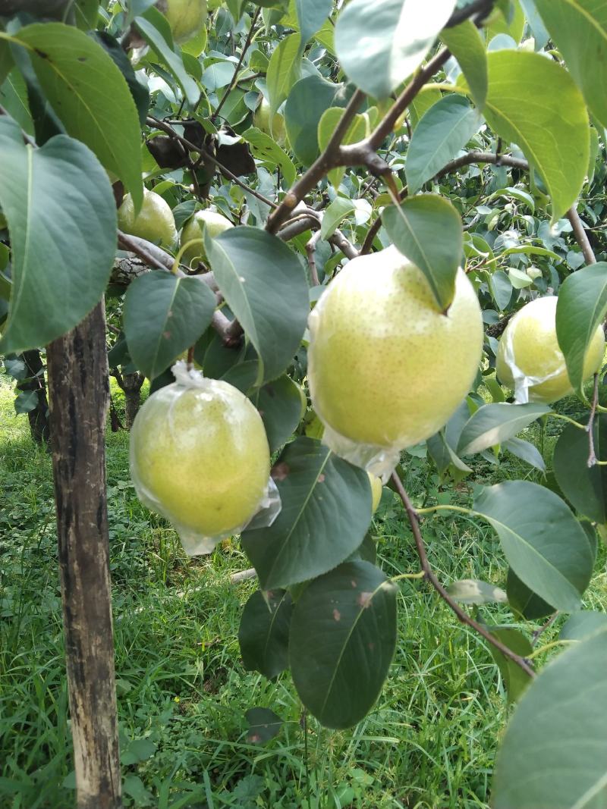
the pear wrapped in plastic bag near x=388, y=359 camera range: 40.1cm
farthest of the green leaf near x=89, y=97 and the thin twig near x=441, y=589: the thin twig
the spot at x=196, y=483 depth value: 46.6cm
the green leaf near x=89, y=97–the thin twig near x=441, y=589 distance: 34.9cm
